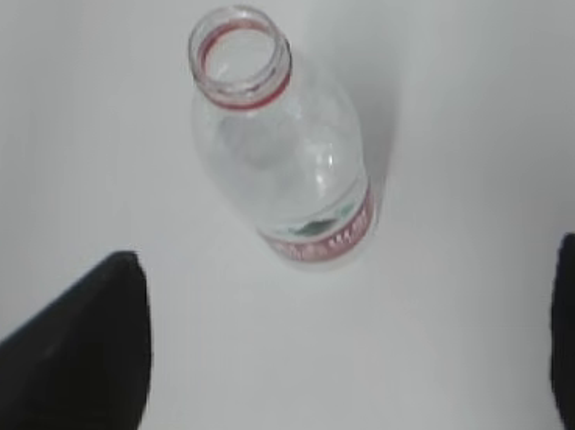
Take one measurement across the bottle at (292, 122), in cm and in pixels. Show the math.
Actual span ≈ 6.4 cm
Opposite edges: (213, 181), (341, 86)
Apparent span = √((341 − 213)² + (181 − 86)²) = 159 px
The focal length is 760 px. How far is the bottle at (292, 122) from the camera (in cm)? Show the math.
Distance from the camera = focal length × actual span ÷ apparent span = 760 × 6.4 ÷ 159 = 30.6 cm
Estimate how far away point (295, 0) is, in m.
0.49
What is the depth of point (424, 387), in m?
0.41
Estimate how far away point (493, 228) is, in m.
0.43
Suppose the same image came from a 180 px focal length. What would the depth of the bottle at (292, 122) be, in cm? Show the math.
Distance from the camera = focal length × actual span ÷ apparent span = 180 × 6.4 ÷ 159 = 7.2 cm
